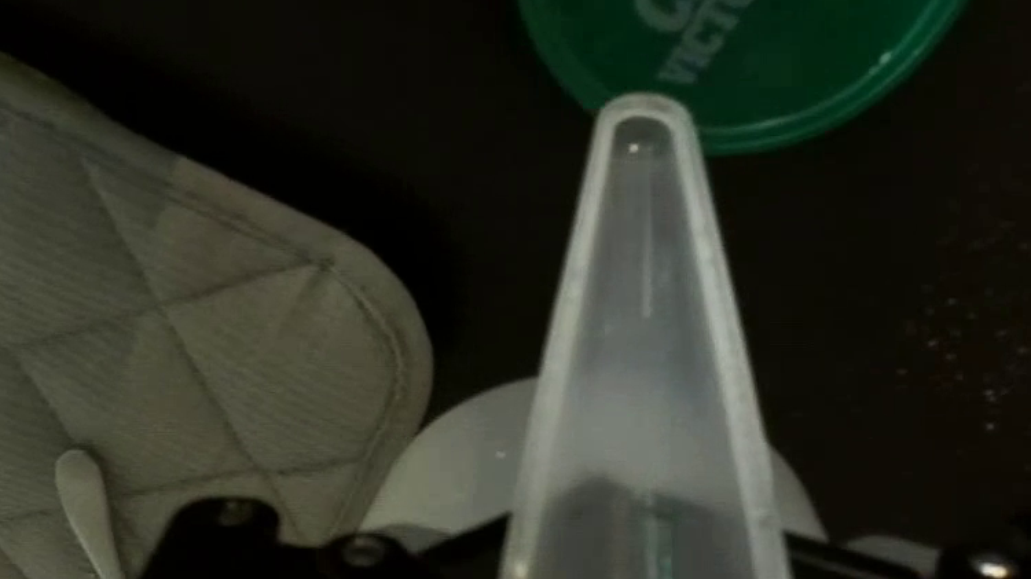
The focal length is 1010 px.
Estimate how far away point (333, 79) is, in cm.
22.7
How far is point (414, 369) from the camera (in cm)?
24.6
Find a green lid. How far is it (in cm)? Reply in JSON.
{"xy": [751, 19], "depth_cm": 20.0}
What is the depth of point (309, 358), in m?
0.250
